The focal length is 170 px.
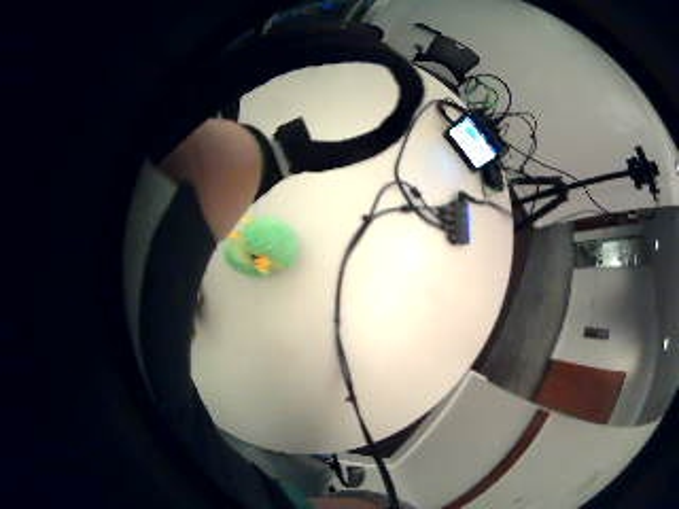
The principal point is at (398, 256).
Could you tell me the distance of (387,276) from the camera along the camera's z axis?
0.264 m

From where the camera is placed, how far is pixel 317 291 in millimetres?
219

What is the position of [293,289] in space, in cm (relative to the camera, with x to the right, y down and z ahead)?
(-14.1, 4.5, 20.6)

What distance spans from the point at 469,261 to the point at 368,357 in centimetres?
25.9

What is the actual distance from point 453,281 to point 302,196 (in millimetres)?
290

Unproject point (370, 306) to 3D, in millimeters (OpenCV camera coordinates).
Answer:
(-41, 74, 249)

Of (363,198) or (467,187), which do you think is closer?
(363,198)

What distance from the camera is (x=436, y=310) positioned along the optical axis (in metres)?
0.290

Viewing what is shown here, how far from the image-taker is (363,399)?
0.224 metres

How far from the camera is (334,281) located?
23.1 cm

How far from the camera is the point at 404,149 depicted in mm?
298

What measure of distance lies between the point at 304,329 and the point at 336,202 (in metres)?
0.189

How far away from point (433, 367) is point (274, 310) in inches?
11.18

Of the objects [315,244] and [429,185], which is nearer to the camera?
[315,244]

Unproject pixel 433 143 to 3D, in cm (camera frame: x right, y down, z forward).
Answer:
(8.0, -25.5, 33.1)

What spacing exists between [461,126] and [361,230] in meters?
0.331

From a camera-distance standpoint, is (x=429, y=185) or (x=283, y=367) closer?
(x=283, y=367)

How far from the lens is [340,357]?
205 mm

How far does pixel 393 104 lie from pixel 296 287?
1.386ft

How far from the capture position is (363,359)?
23.6 cm

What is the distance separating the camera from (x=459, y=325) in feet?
1.006
